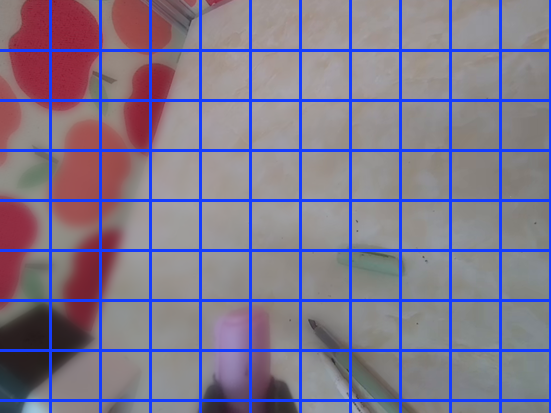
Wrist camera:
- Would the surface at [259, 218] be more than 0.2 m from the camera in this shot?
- yes
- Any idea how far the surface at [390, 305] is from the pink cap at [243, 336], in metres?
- roughly 0.241 m
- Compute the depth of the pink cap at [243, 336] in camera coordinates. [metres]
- roughly 0.088 m
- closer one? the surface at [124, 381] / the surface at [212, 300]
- the surface at [124, 381]
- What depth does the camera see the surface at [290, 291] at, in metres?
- roughly 0.366 m
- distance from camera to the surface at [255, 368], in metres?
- roughly 0.088 m
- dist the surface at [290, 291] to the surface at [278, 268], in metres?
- roughly 0.028 m
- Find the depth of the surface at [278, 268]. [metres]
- roughly 0.384 m
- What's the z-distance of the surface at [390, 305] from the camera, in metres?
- roughly 0.302 m
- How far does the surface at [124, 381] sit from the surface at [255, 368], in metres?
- roughly 0.053 m
